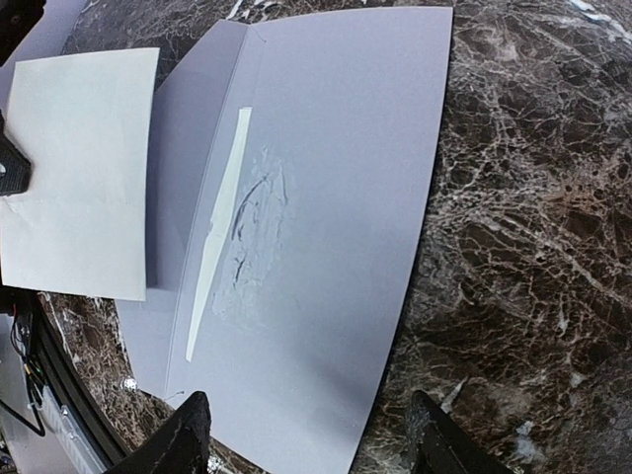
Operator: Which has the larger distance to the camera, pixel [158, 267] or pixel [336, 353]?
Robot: Pixel [158, 267] is further.
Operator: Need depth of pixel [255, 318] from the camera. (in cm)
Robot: About 14.5 centimeters.
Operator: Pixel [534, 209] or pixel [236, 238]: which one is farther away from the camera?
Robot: That's pixel [236, 238].
